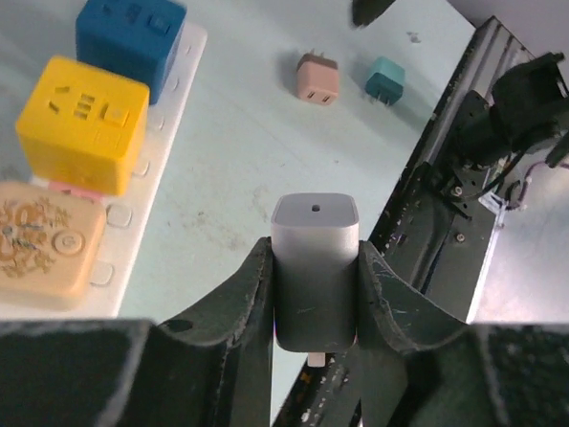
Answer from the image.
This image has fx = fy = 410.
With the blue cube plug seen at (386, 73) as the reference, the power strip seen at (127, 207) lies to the left in the picture.
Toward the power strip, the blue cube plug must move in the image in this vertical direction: down.
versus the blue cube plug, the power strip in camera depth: closer
